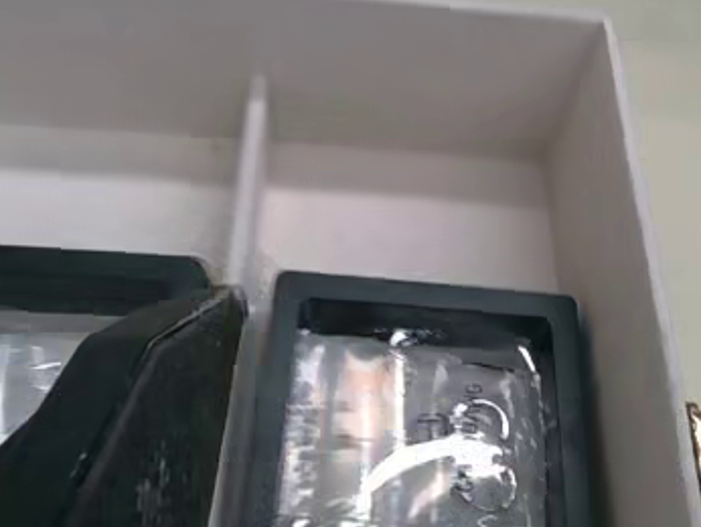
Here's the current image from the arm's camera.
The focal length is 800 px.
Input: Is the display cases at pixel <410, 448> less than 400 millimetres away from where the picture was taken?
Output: yes
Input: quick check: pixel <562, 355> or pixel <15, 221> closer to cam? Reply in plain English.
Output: Looking at pixel <562, 355> and pixel <15, 221>, what sits nearer the lens is pixel <562, 355>.
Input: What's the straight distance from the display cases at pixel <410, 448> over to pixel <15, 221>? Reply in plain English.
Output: From the display cases at pixel <410, 448> to pixel <15, 221> it is 108 millimetres.
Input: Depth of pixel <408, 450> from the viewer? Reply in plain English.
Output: The depth at pixel <408, 450> is 173 millimetres.
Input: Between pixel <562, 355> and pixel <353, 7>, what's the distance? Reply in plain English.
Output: The segment joining pixel <562, 355> and pixel <353, 7> has a length of 90 millimetres.
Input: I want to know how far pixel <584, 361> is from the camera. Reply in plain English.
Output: The range from the camera to pixel <584, 361> is 176 millimetres.
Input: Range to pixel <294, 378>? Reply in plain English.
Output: The camera sees pixel <294, 378> at a depth of 177 millimetres.
